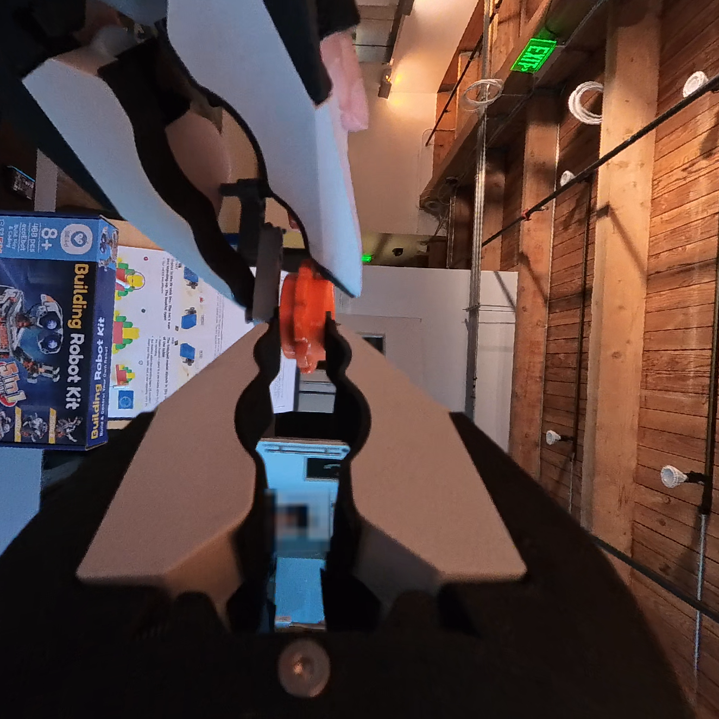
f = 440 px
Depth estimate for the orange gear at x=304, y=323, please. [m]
0.134 meters
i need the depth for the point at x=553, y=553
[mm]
70 millimeters
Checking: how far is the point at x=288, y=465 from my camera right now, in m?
4.618 meters
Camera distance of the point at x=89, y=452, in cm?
214.0 centimeters
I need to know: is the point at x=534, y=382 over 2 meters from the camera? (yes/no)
yes
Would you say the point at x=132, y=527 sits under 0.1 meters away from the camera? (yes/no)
yes
